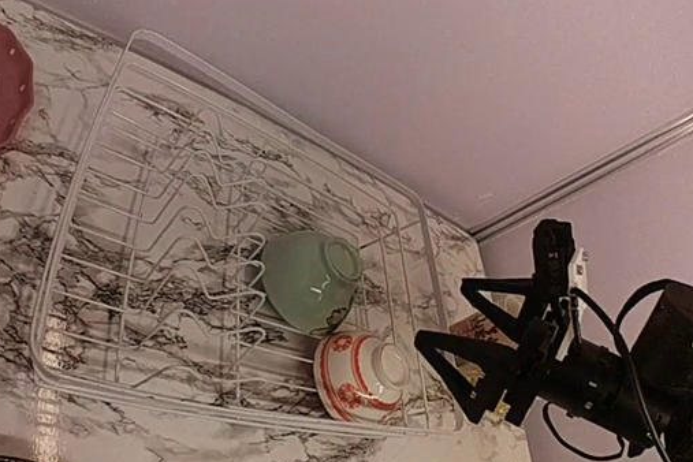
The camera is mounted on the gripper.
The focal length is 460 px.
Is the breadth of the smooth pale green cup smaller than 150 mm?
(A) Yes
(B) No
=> A
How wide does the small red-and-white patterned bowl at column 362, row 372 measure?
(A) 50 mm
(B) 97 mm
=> B
